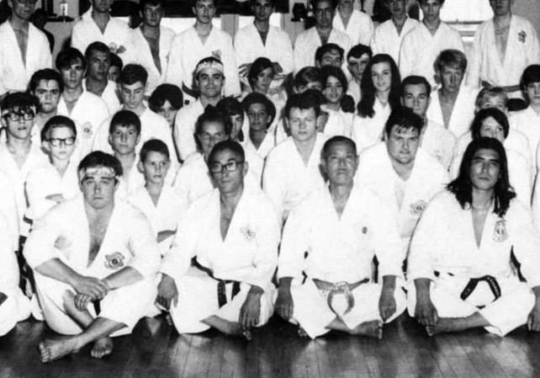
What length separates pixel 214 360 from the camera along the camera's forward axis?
3839 mm

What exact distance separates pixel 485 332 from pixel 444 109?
6.87 ft

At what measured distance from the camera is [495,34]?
6760 mm

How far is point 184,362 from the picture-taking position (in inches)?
151

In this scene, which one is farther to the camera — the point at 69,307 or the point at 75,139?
the point at 75,139

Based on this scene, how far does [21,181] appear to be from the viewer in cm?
498

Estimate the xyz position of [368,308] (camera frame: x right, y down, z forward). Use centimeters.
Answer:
(44, 53, 420)

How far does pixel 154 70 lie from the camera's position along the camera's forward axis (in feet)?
22.8

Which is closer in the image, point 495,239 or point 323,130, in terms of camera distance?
point 495,239

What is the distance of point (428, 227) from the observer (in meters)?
4.31

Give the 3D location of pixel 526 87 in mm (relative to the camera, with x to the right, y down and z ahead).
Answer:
(1590, -630, 5802)

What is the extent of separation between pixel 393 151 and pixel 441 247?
2.55ft

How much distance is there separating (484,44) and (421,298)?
3180 millimetres

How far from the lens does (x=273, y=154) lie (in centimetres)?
522

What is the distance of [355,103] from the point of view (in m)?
6.26

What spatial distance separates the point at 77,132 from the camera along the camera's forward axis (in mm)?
5752

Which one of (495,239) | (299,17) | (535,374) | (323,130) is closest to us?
(535,374)

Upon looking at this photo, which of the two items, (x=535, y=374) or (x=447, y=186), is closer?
(x=535, y=374)

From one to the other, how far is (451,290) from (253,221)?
3.13 feet

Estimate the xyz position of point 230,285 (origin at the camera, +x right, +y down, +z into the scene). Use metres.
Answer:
(-0.18, 0.44, 4.29)

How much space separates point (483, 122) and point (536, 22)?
6.66 metres

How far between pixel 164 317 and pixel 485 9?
7.88 m

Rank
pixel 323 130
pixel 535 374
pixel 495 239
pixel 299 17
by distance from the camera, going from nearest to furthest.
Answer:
pixel 535 374, pixel 495 239, pixel 323 130, pixel 299 17
